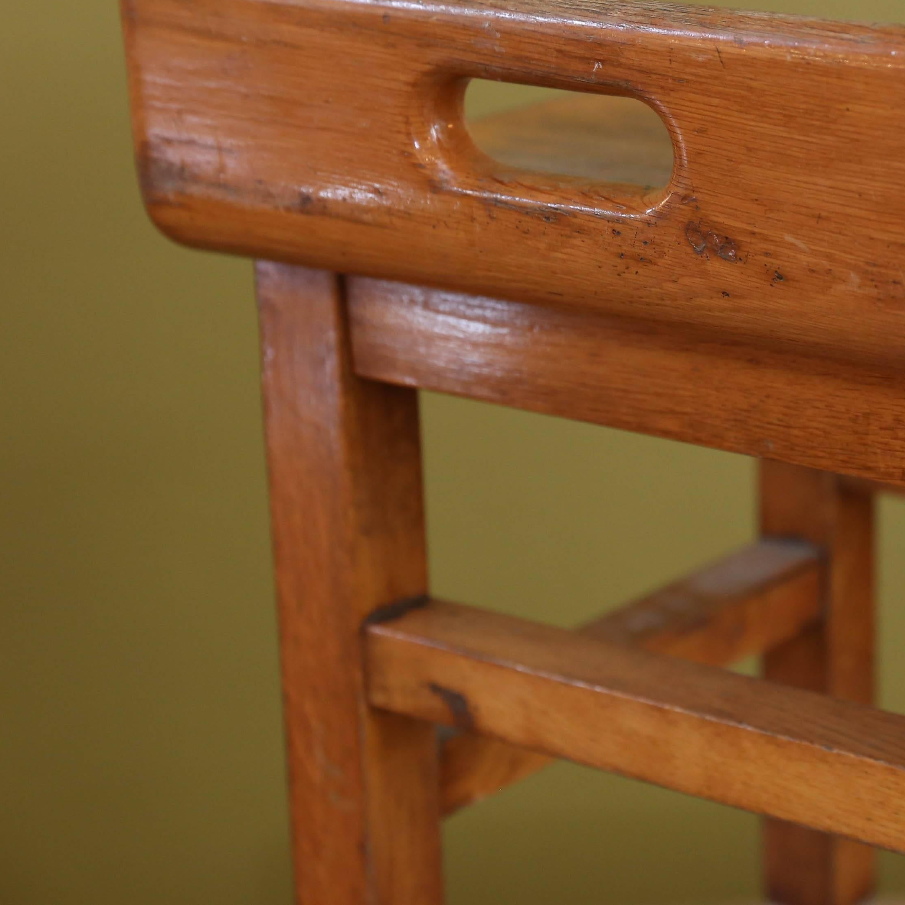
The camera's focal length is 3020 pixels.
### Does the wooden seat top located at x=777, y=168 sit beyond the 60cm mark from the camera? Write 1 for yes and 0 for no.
1

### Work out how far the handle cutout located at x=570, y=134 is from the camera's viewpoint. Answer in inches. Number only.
43.9

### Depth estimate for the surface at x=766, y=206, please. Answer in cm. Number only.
87.5

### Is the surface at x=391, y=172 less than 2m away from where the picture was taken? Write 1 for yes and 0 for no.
1

